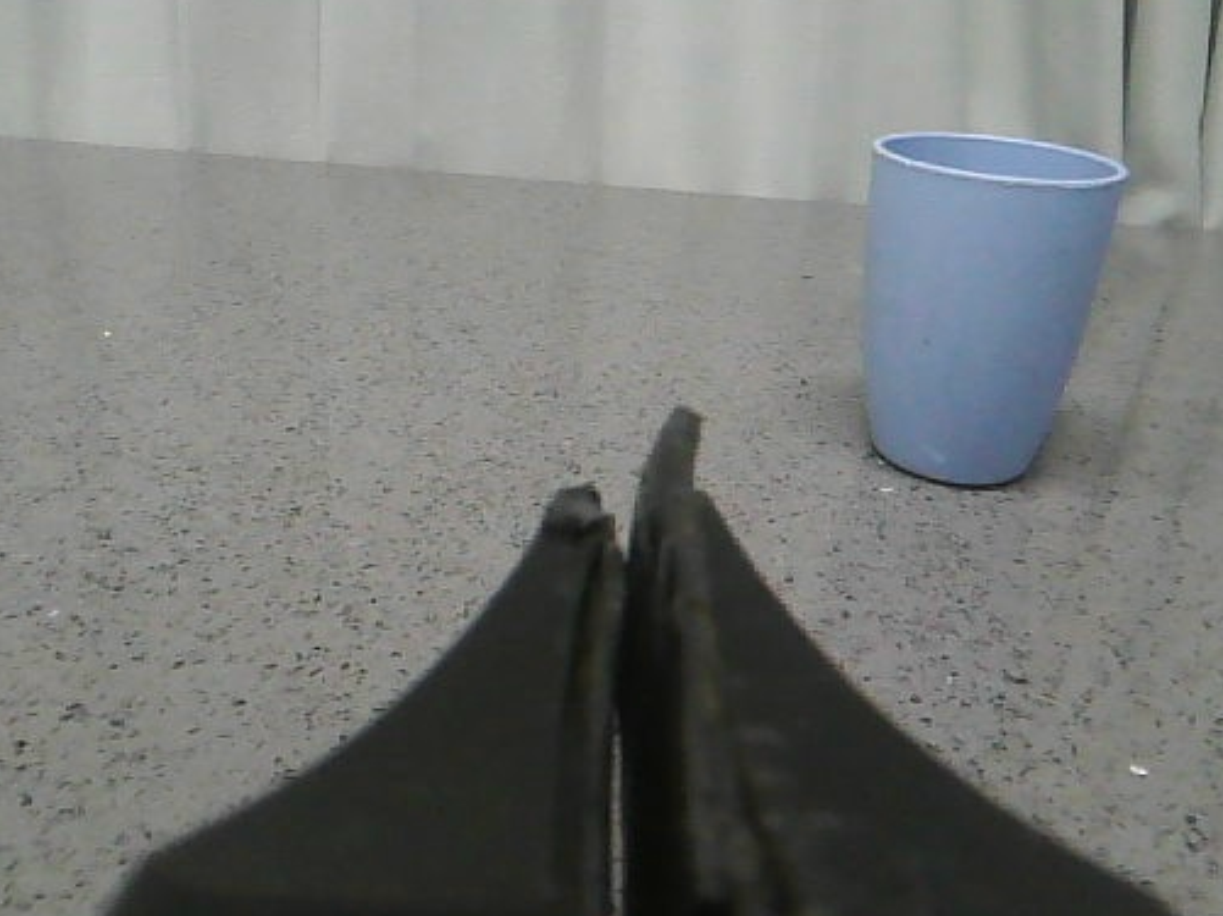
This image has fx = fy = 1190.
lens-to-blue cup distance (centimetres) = 36
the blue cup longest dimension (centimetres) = 12
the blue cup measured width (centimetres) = 7
